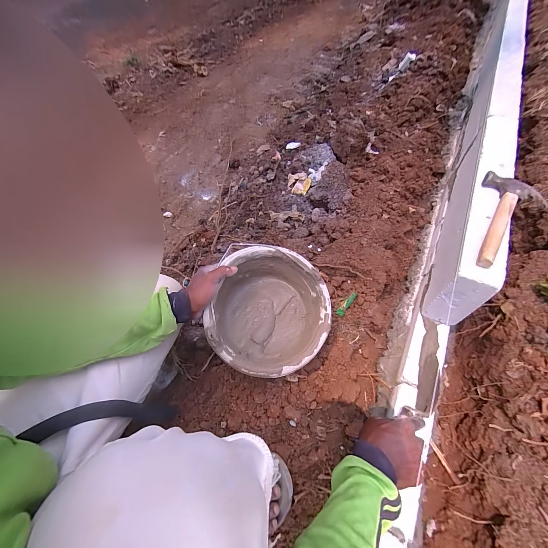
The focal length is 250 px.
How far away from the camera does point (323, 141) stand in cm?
110.3

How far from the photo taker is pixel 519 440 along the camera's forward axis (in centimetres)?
44.3

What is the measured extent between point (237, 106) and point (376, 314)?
65.47 inches

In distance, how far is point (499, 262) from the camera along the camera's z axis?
19.13 inches

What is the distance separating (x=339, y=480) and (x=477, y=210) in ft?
1.984

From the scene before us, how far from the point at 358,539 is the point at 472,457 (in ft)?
1.151

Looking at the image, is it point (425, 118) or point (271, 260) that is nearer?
point (271, 260)

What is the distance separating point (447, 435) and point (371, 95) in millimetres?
1552

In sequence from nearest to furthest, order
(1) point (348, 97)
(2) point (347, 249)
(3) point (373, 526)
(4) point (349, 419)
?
(3) point (373, 526) < (4) point (349, 419) < (2) point (347, 249) < (1) point (348, 97)

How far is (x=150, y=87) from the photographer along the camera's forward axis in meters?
2.164

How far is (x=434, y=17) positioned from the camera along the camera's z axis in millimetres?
1834

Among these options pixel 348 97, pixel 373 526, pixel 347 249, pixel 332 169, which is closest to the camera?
pixel 373 526

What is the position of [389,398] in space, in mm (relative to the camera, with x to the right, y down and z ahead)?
(278, 300, 611)

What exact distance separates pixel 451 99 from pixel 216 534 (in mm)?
1854

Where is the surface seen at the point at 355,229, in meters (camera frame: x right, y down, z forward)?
(0.251, -0.137, 0.783)

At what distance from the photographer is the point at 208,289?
0.460m

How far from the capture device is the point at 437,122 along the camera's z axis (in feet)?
3.855

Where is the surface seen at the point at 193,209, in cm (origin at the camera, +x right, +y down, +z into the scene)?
(-37.7, -30.3, 119.3)

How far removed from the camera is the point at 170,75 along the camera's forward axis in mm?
2199

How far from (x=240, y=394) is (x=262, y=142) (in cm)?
132.5

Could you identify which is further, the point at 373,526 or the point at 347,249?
the point at 347,249

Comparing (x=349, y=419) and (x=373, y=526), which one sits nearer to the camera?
(x=373, y=526)

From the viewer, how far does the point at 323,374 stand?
1.855 ft
